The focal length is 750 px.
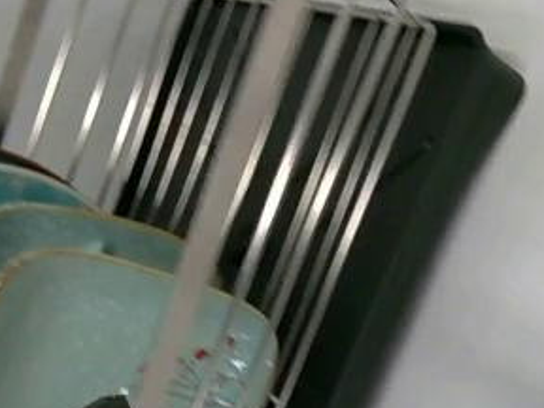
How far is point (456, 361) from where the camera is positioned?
1.136 ft

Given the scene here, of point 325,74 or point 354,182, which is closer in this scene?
point 354,182

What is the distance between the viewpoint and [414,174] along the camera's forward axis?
0.344m

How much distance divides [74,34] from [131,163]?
9.5 cm

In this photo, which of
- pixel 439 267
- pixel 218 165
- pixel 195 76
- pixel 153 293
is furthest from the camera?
pixel 195 76

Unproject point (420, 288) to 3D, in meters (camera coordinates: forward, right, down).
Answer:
(0.379, 0.077, 0.043)

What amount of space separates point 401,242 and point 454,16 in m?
0.148

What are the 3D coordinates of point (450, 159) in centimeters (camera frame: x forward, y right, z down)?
(34.5, 8.3, -2.1)

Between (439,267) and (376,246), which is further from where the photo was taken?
(439,267)

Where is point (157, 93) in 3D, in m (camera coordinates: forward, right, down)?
(0.563, -0.080, -0.077)

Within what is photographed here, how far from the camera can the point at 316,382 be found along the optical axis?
350 mm

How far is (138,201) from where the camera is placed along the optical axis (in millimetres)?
553

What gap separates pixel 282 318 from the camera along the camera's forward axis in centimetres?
36.1

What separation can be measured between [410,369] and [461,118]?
12.7 centimetres

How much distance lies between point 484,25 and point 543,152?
0.294 ft

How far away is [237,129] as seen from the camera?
11.37 inches

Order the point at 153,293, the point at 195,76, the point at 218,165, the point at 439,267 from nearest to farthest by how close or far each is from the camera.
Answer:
the point at 218,165 → the point at 153,293 → the point at 439,267 → the point at 195,76

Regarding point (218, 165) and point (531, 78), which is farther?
point (531, 78)

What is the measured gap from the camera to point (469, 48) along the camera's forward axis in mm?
340

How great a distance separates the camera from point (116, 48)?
23.91 inches

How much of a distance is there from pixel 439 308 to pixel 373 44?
0.138m

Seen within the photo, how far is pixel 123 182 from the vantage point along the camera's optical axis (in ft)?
1.923

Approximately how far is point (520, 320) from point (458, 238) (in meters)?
0.059
